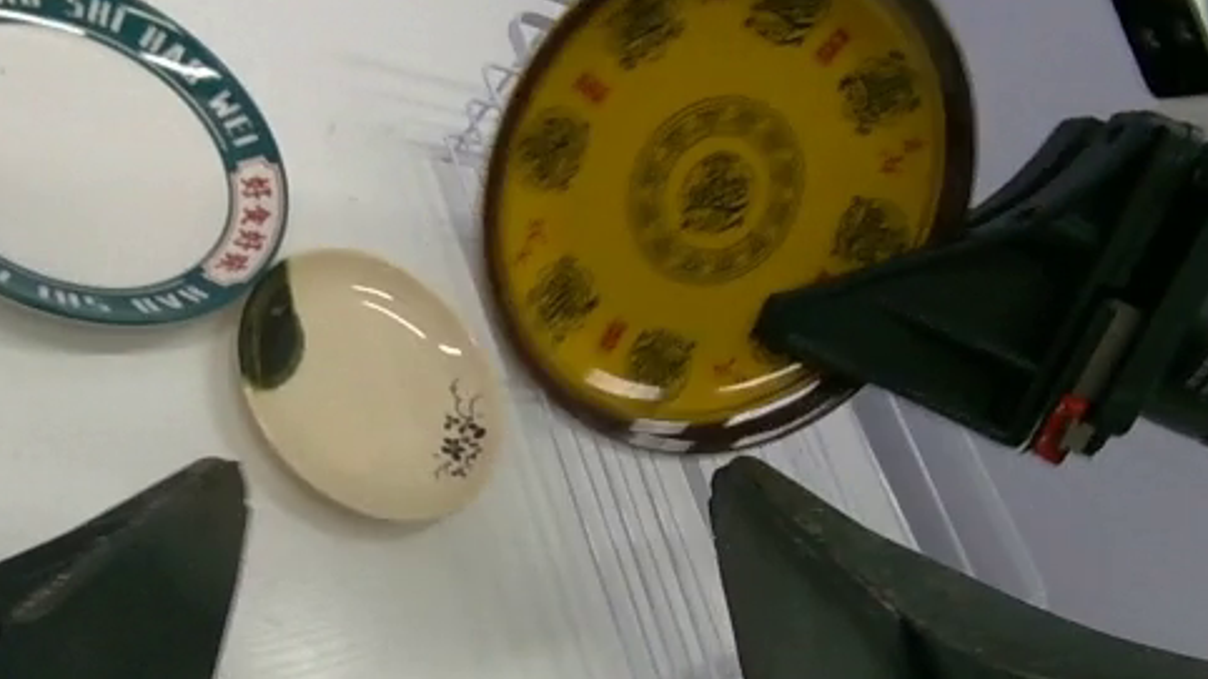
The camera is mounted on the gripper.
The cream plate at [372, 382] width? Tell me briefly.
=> It's about 14.9 centimetres across.
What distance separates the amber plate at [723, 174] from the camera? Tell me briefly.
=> The camera is 27.6 centimetres from the amber plate at [723, 174].
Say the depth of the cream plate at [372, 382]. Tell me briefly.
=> Roughly 49.9 centimetres.
